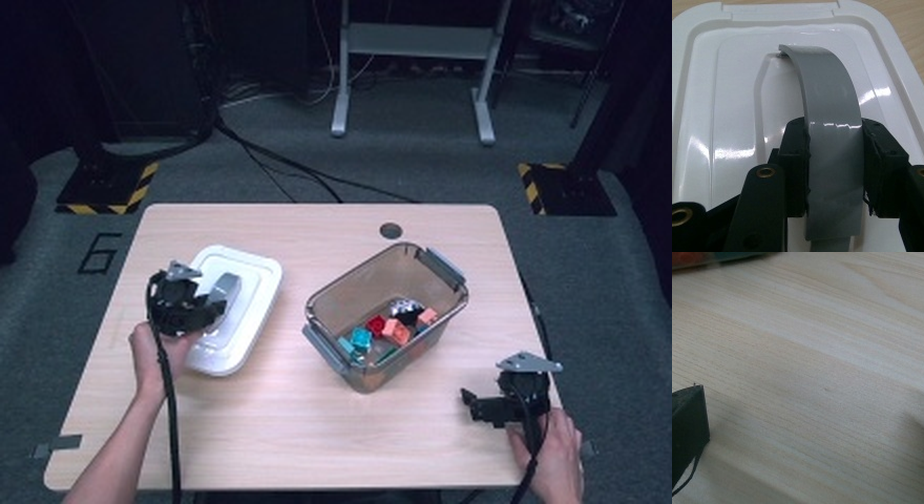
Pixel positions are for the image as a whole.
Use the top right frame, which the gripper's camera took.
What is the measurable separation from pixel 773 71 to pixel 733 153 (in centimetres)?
8.9

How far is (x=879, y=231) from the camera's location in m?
0.16

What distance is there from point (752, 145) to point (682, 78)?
0.302 feet

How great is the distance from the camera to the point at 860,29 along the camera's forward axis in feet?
0.83

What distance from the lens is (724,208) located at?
0.07 meters

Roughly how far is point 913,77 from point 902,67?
0.01 metres

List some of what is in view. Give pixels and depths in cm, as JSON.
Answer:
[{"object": "grey curved plastic handle", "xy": [830, 126], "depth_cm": 9.5}]

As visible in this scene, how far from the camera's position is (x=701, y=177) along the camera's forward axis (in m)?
0.18

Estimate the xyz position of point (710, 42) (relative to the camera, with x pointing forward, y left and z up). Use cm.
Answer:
(24.1, 9.0, 8.6)

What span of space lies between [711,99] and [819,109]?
5.55 inches

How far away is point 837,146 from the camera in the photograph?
0.09 m

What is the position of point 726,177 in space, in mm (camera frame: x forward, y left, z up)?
(175, 53, -39)

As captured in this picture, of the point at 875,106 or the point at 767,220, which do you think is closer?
the point at 767,220

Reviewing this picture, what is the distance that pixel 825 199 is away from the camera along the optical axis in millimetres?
93

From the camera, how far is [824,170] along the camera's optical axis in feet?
0.30

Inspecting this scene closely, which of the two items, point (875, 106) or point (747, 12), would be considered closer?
point (875, 106)

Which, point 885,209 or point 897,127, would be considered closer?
point 885,209

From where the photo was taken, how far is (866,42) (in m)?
0.24
